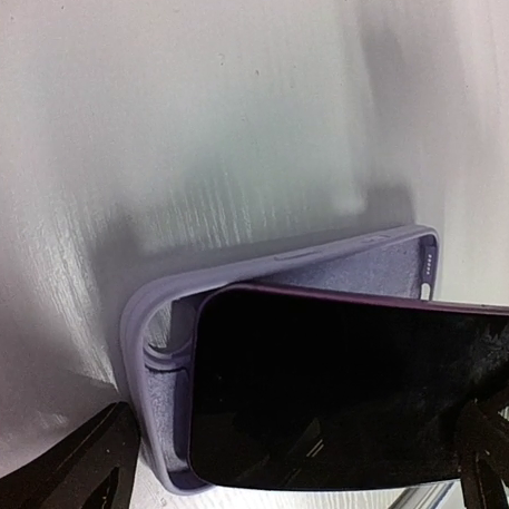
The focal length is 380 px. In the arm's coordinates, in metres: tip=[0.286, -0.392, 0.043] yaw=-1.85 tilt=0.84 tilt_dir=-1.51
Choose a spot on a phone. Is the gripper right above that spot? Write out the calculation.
Phone: at (341, 388)
Where the gripper would land: (274, 419)
Offset right in the image ≈ 0.016 m
Offset up in the image ≈ 0.008 m
Image right, in the arm's axes = (cos(yaw), sin(yaw)) = (cos(-1.85), sin(-1.85)) = (-0.276, -0.961)
Image up, in the arm's axes = (-sin(yaw), cos(yaw)) = (0.961, -0.276)
Move = offset right × image right + offset up × image up = 0.016 × (-0.276, -0.961) + 0.008 × (0.961, -0.276) = (0.003, -0.018) m
New position = tip + move = (0.286, -0.392) + (0.003, -0.018) = (0.289, -0.410) m
Distance to move = √(0.003² + (-0.018)²) = 0.018 m
Lined up (within 0.02 m)? 0.018 < 0.02, so yes
